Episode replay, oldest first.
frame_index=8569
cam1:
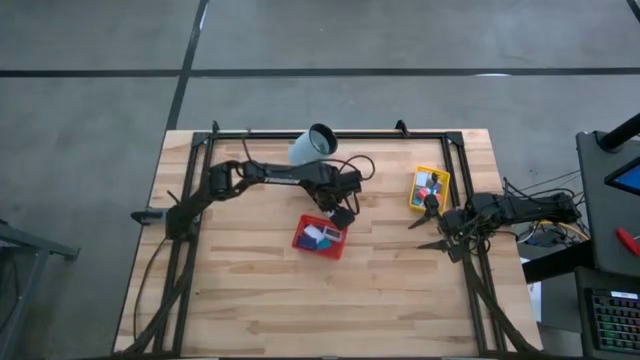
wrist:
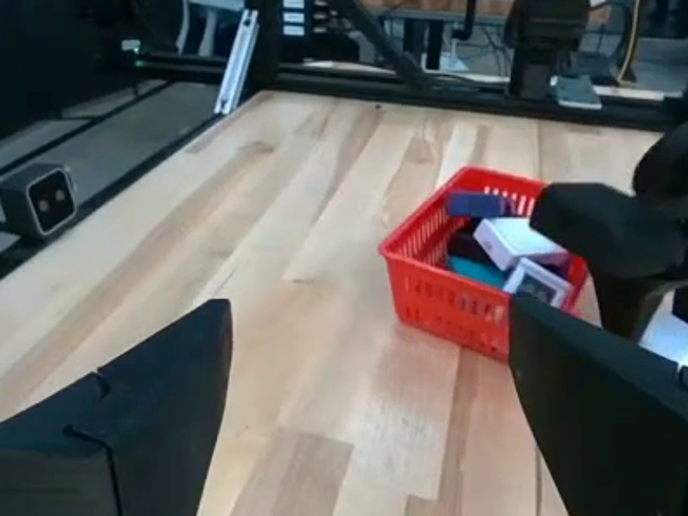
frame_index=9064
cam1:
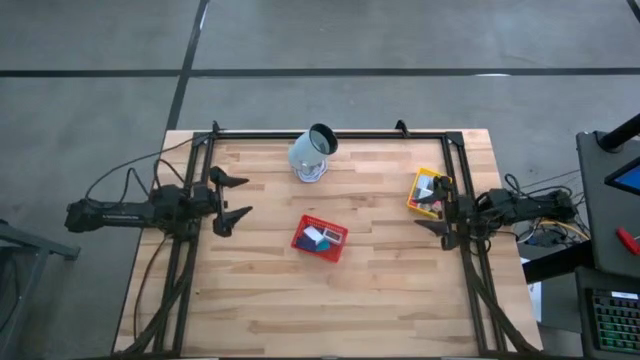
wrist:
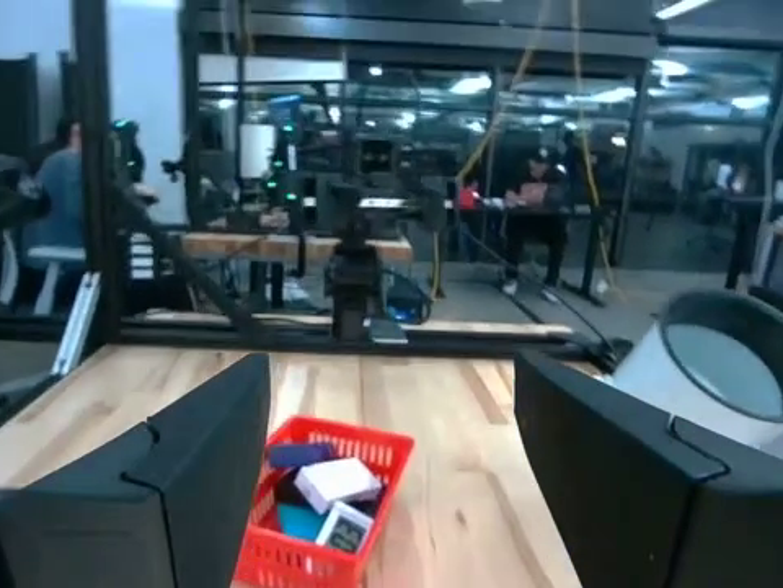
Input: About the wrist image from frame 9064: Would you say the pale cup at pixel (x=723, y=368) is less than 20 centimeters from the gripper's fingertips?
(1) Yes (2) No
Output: 2
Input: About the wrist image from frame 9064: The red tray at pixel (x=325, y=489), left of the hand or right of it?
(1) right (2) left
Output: 2
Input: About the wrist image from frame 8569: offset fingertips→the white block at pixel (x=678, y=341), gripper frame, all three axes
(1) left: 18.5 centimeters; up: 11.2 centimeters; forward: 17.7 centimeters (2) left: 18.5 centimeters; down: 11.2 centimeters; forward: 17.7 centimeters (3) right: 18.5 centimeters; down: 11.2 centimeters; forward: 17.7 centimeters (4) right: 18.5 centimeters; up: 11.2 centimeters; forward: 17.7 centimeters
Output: 3
